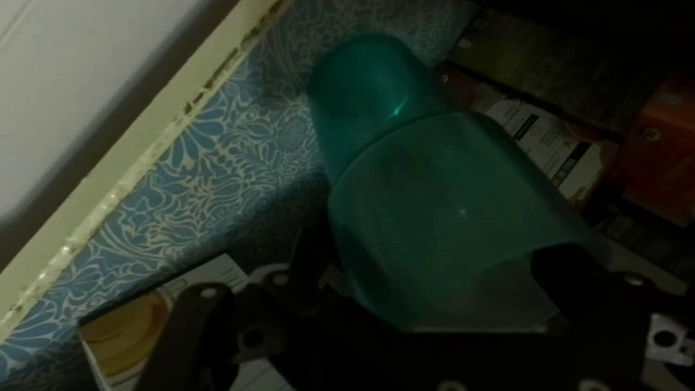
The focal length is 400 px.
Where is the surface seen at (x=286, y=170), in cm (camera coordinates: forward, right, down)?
(23.5, -3.8, -1.6)

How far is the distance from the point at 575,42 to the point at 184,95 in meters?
0.250

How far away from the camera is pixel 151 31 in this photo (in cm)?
23.3

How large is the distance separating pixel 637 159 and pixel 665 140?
28mm

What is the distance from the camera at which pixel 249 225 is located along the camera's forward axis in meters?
0.238

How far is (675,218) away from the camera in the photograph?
0.280 m

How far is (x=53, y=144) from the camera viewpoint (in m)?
0.230

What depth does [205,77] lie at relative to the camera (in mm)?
171

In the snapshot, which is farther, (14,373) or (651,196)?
(651,196)

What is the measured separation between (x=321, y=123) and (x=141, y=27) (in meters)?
0.125

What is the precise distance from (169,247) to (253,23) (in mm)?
116

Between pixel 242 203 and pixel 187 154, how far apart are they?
0.168 ft

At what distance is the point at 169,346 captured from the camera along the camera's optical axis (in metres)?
0.088

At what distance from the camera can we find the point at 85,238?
0.544 feet

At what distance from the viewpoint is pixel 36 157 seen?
0.745ft

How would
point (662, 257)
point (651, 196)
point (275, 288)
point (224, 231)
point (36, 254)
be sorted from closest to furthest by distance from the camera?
point (275, 288), point (36, 254), point (224, 231), point (651, 196), point (662, 257)

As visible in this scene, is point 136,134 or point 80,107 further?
point 80,107

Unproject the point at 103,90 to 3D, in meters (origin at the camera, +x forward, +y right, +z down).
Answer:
(0.232, -0.144, -0.062)

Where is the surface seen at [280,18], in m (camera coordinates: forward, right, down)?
(0.177, -0.031, -0.079)

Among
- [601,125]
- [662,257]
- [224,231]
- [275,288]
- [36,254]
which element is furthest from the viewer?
[662,257]

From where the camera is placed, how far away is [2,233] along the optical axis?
23.8cm

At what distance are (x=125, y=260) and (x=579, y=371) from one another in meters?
0.185

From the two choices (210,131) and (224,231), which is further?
(224,231)
